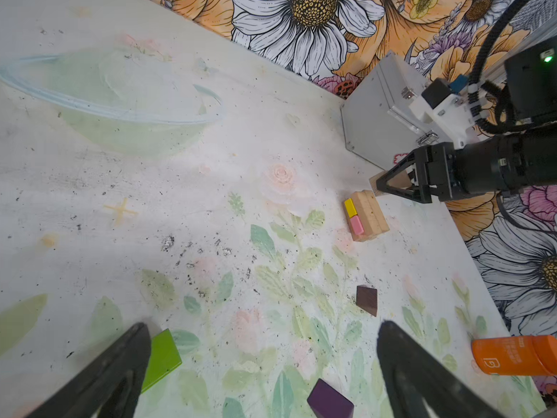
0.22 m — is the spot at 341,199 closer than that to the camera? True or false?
False
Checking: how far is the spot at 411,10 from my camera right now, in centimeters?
Approximately 55.9 cm
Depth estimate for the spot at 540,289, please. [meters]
Approximately 0.600 m
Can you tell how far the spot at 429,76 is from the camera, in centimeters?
Approximately 71.1 cm
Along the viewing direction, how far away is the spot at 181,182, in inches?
Approximately 12.0 in
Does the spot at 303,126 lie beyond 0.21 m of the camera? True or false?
True
